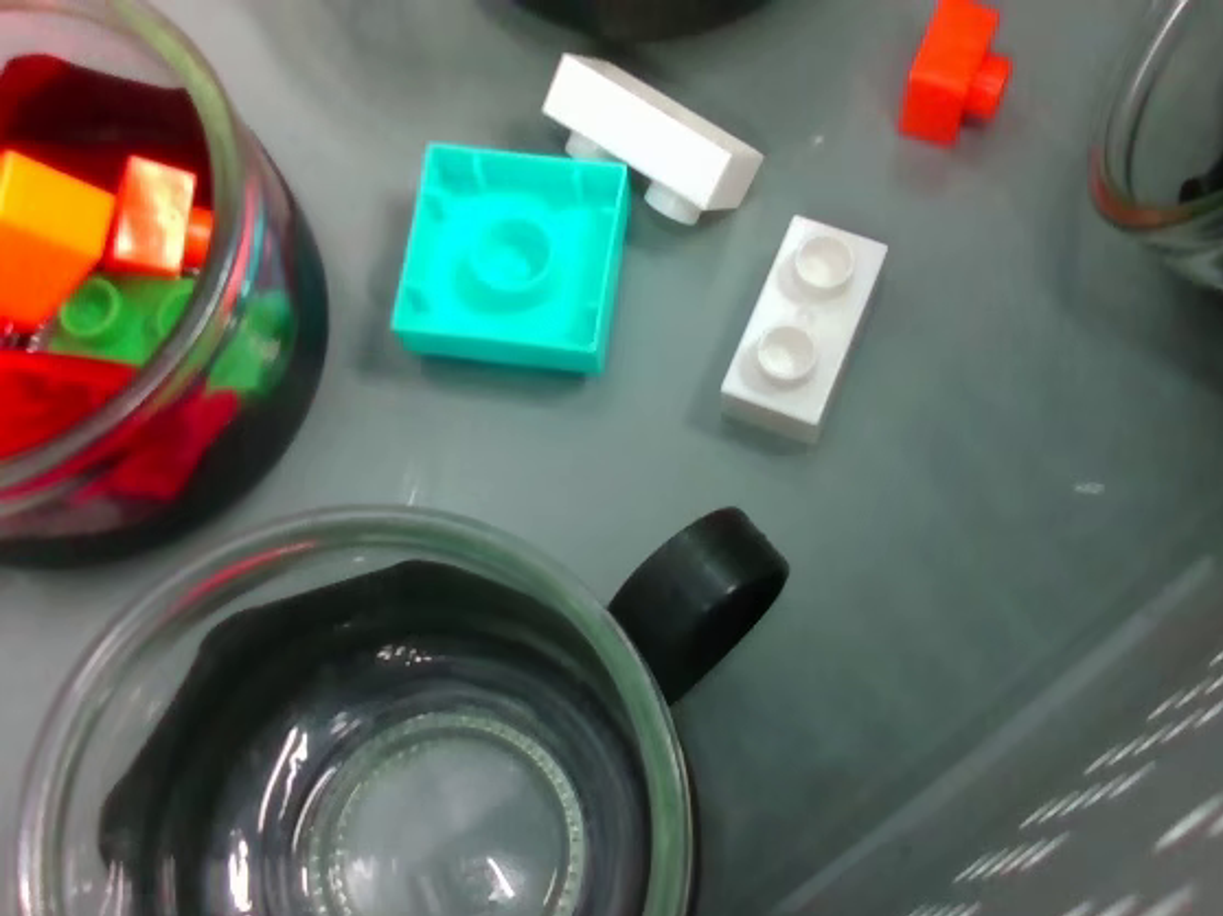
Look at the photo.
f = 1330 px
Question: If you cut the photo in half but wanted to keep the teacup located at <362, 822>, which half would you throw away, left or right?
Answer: Right.

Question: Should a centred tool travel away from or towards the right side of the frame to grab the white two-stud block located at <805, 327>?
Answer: Towards.

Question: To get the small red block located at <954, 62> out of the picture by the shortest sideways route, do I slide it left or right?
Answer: Right.

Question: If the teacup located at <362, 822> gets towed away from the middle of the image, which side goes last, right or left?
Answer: Right.

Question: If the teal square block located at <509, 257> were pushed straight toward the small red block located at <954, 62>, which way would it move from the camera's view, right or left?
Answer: Right.

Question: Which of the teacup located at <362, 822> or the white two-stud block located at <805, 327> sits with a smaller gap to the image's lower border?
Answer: The teacup.

